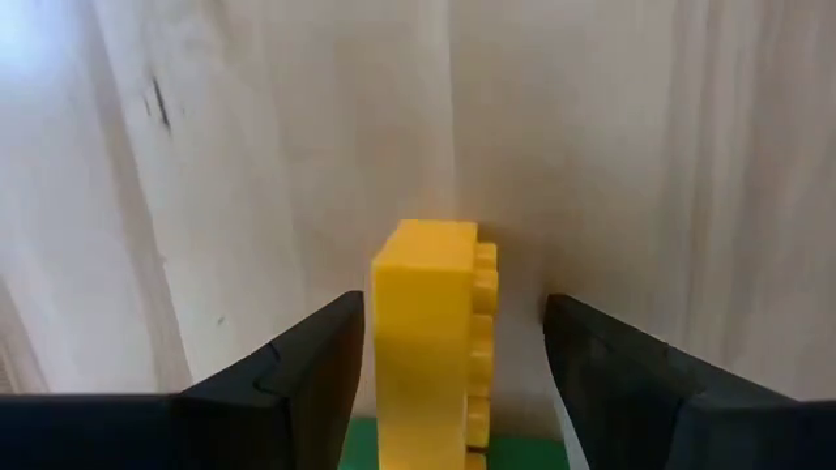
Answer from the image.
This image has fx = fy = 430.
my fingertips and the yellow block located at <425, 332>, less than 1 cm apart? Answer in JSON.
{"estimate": false}
